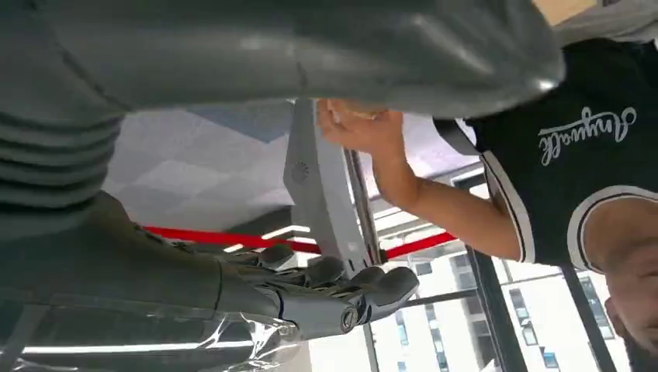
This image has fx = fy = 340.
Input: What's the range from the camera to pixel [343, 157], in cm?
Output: The camera is 154.8 centimetres from pixel [343, 157].
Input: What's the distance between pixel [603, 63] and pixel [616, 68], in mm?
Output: The distance is about 26 millimetres.
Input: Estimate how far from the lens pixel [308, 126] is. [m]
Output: The depth is 1.436 metres.
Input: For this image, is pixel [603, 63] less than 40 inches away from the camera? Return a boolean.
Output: true
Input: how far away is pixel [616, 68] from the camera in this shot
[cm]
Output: The depth is 67.8 centimetres.
